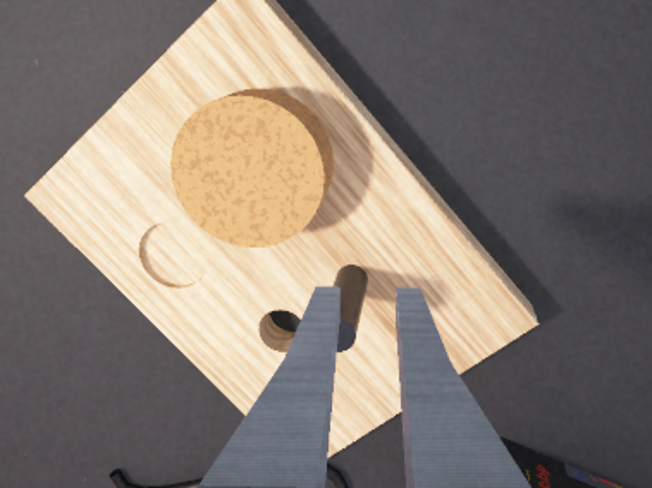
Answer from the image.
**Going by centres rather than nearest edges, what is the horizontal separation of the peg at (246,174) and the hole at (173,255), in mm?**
56

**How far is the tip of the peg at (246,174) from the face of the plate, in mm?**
20

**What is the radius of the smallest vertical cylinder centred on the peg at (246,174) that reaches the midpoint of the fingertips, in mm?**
49

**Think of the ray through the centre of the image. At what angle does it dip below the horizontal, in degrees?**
66

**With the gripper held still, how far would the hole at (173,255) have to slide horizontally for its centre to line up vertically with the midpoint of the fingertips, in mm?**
88

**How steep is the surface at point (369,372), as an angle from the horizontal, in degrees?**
0

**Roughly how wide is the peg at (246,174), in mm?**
53

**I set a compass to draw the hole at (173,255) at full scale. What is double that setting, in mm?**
29

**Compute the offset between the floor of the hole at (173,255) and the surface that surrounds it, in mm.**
3

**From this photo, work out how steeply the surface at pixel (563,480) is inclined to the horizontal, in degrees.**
90

